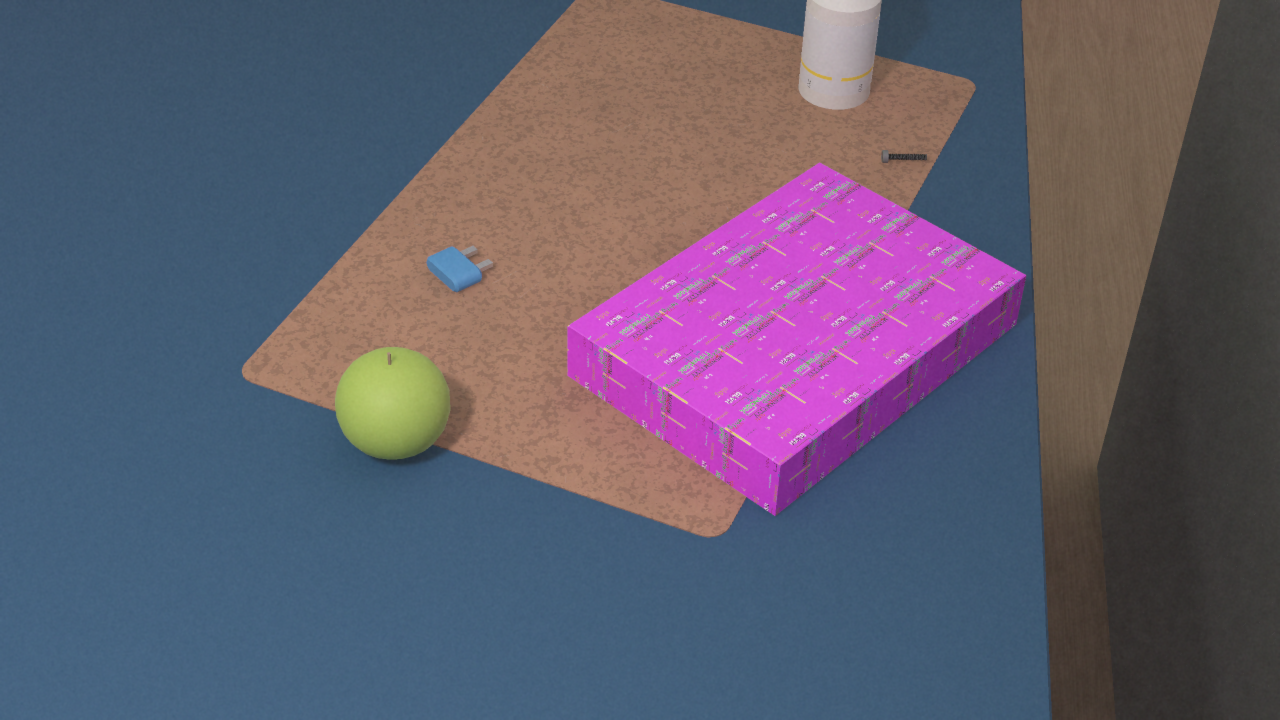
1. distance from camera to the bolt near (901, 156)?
About 1.69 m
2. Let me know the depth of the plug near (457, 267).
About 1.54 m
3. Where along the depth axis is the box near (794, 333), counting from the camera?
About 1.43 m
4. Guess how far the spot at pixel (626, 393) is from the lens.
About 1.42 m
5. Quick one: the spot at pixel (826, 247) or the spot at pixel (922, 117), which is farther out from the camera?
The spot at pixel (922, 117)
